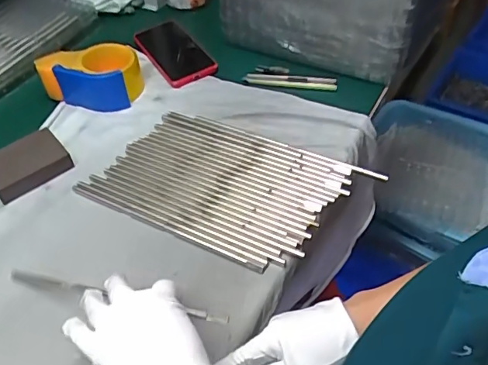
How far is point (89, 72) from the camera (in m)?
0.658
